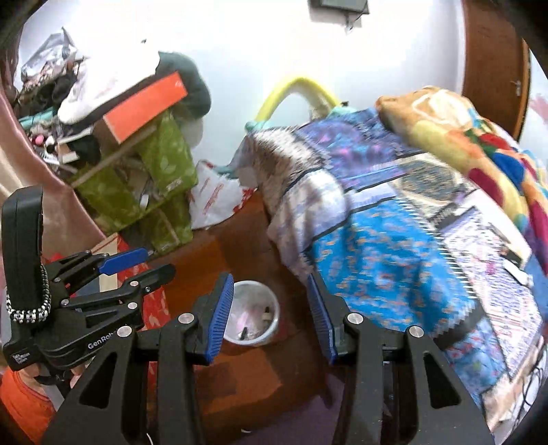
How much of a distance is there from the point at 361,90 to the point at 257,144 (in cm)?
121.4

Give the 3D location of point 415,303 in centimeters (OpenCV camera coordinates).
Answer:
(22.2, 11.6, 24.6)

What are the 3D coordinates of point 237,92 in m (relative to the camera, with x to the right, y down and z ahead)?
(-0.158, -0.692, 0.921)

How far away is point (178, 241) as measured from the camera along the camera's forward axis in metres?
0.93

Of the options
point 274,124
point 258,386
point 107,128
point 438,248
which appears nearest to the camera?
point 438,248

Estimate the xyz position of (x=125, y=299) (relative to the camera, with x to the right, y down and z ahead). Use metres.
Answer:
(-0.101, 0.051, 0.119)

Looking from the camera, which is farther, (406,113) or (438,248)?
(406,113)

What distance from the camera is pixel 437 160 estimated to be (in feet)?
1.33

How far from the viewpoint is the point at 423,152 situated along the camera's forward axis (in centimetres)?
42.9

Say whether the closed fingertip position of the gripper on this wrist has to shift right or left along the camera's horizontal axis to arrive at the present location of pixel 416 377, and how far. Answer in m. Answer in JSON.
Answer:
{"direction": "right", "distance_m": 0.048}

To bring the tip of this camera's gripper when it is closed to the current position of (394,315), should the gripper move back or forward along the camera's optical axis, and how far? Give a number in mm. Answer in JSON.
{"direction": "forward", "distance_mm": 133}

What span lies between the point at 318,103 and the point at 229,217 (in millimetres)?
879

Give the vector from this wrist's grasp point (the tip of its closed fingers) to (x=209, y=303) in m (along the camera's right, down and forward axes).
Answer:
(-0.028, -0.001, -0.039)

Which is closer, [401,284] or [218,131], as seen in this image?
[401,284]

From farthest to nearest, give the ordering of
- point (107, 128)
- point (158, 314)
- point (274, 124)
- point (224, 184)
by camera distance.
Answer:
point (274, 124), point (224, 184), point (158, 314), point (107, 128)

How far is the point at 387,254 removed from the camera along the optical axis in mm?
290

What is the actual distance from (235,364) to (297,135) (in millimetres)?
725

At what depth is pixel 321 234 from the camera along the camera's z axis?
36.4cm

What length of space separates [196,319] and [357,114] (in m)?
0.75

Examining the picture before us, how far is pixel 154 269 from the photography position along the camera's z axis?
0.519 ft

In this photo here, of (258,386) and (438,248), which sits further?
(258,386)

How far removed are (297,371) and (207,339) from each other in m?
0.65

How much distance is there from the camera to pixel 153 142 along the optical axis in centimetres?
53.7

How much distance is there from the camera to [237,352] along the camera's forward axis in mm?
627

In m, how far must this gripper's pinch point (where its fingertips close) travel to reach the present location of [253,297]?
0.56

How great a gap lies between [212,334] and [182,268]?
90.1cm

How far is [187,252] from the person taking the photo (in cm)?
93.9
